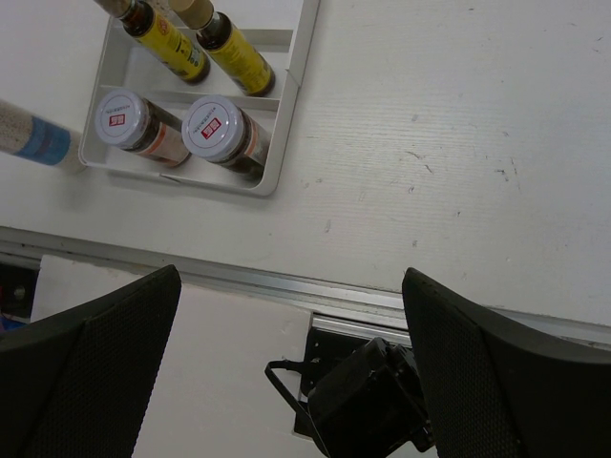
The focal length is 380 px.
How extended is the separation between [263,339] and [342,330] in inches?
3.53

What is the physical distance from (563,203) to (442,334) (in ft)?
1.01

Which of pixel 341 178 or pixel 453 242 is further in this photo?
pixel 341 178

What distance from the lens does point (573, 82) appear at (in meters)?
0.34

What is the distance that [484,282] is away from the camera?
0.35 metres

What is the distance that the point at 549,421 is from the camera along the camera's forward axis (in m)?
0.06

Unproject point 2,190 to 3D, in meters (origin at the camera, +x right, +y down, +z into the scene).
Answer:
(-0.477, -0.070, 0.581)

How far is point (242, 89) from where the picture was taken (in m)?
0.43

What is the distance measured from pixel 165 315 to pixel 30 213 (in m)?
0.56

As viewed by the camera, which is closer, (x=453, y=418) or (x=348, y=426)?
(x=453, y=418)

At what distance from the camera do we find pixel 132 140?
1.259 feet

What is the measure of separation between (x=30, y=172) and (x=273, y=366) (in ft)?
1.62

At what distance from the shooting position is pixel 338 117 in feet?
1.36

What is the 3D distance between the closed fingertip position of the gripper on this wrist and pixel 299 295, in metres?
0.27

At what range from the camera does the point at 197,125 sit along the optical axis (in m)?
0.35

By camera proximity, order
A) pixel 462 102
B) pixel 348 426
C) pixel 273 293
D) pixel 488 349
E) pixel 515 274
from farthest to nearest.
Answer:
pixel 273 293 → pixel 462 102 → pixel 515 274 → pixel 348 426 → pixel 488 349

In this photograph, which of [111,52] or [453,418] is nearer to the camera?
[453,418]

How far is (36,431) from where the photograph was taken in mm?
72

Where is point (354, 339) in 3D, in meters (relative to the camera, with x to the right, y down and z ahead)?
(0.049, 0.105, 0.377)

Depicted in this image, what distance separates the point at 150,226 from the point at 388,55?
0.35m

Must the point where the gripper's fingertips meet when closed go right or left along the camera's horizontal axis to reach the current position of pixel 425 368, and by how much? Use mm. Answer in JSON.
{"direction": "right", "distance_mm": 45}

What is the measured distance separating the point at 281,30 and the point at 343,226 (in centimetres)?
22.9

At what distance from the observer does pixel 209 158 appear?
34.9 cm

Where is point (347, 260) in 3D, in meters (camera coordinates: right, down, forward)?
(0.043, 0.027, 0.395)

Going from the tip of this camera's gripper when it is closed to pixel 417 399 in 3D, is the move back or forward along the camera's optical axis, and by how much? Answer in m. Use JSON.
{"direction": "forward", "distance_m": 0.077}

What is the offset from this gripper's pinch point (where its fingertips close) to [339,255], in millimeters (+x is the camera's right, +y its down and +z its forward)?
(42, 5, 248)

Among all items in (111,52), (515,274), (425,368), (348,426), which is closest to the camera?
(425,368)
